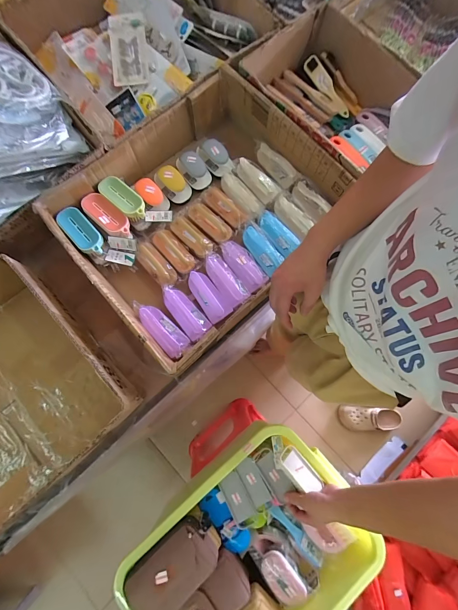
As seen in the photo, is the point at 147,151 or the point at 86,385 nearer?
the point at 86,385

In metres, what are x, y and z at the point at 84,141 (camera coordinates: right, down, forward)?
(-0.355, -0.401, 0.690)

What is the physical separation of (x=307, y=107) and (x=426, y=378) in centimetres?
75.8

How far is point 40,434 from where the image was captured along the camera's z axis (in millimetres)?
618

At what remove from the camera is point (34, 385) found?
640 mm

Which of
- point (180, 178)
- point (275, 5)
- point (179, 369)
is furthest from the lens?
point (275, 5)

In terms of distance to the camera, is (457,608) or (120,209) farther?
(457,608)

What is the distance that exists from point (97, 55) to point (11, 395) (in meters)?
0.895

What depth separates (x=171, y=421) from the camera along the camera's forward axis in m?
1.000

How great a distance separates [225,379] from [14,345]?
2.895ft

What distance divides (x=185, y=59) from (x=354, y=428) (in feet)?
5.127

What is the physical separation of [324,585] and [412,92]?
0.941 m

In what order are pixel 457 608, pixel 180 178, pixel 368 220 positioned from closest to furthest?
pixel 368 220
pixel 180 178
pixel 457 608

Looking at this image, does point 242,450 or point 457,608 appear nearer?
point 242,450

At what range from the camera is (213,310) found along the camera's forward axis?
0.652 meters

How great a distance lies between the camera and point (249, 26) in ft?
2.435

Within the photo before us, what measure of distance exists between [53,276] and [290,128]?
27.51 inches

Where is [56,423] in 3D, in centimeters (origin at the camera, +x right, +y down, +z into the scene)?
(-39.2, 27.0, 62.4)

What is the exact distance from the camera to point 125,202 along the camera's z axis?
68.2cm

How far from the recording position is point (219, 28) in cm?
77.9

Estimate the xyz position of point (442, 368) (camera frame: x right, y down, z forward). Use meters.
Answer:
(0.249, 0.075, 0.321)

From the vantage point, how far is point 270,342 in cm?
136.1

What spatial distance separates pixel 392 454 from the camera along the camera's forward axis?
4.321ft
